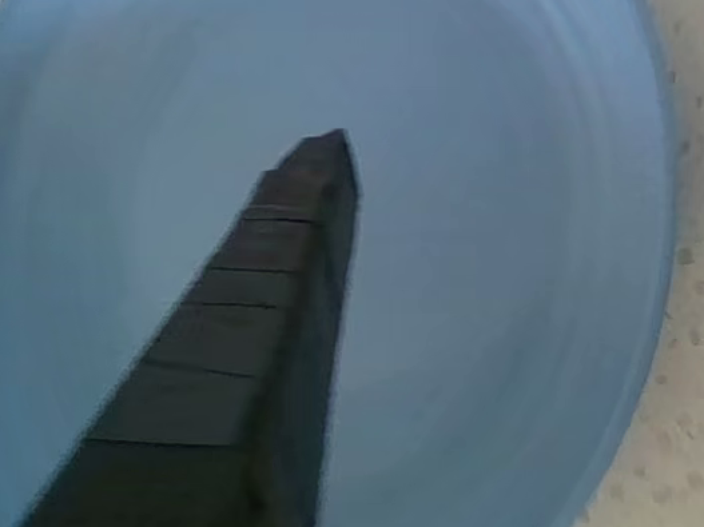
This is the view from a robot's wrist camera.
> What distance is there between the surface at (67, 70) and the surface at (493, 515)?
About 161 mm.
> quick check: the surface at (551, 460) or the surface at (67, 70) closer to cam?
The surface at (551, 460).
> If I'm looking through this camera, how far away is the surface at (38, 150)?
About 251 mm.
